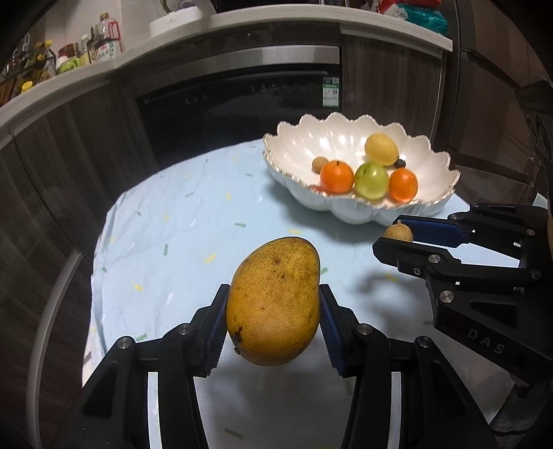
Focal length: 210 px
[request] Say how far point (202, 228) is from point (410, 263). In cm, please.
[reply] approximately 23.0 centimeters
[request] Give me the range from the camera to point (214, 128). In cm, please.
[reply] approximately 53.8 centimeters
[request] what depth is point (188, 315) at
In cm, please.
[reply] approximately 17.7 centimeters
[request] In the actual world, point (189, 314) is how far from point (319, 154)? In cm, please.
[reply] approximately 31.1 centimeters
[request] Camera-to-point (189, 314) range? In cm, please.
[reply] approximately 17.8 centimeters
[request] What distance separates point (410, 263) from the camera? In cm, please.
[reply] approximately 10.0 centimeters
[request] How far would I have to move to get from point (188, 315) to point (232, 161) in a straight line? In cm, please.
[reply] approximately 29.2 centimeters
[request] Compare the depth of point (202, 228) and point (232, 161); which is closer to the camera?
[reply] point (202, 228)
